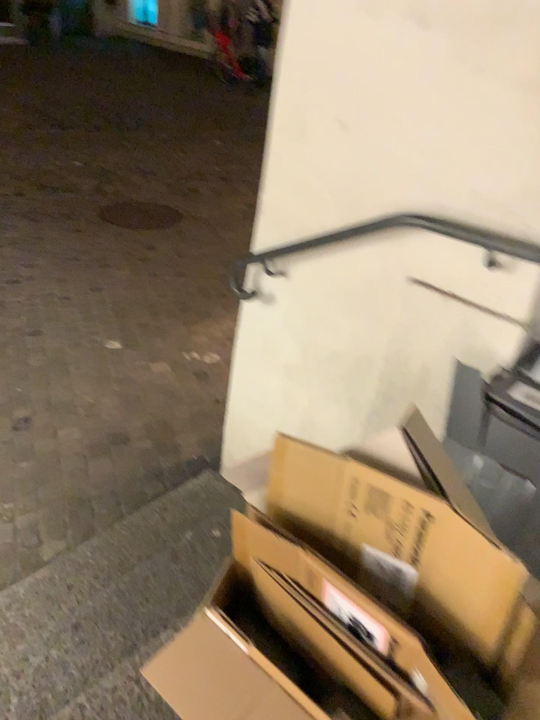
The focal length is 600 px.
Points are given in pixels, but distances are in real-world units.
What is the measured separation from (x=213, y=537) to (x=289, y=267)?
0.92 meters

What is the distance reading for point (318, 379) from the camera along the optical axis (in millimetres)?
1875

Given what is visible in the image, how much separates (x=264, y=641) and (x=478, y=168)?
108 cm

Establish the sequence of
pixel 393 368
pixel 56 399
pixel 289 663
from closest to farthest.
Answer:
pixel 289 663 < pixel 393 368 < pixel 56 399

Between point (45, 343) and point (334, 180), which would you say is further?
point (45, 343)

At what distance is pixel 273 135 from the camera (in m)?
1.70

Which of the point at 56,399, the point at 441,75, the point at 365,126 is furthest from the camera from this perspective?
the point at 56,399

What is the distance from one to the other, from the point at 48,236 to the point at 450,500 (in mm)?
4625

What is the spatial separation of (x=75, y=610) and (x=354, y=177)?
1440 mm

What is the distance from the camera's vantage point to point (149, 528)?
2117 millimetres

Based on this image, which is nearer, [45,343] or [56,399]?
[56,399]

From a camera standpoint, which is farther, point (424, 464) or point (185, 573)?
point (185, 573)

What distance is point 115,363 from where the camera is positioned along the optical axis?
3.23 metres

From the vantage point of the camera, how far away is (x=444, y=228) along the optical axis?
142 cm

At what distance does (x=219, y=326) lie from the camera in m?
3.63

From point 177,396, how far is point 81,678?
5.58 feet

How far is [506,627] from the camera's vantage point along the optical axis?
0.79 m

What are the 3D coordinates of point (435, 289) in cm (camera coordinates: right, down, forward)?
(42, -16, 149)

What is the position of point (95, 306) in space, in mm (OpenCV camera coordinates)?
(-1103, -290, 3799)

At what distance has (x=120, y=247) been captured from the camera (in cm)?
484

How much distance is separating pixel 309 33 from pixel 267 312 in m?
0.81

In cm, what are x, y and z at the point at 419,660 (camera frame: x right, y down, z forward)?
(20, 40, 78)

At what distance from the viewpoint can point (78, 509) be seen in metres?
2.27
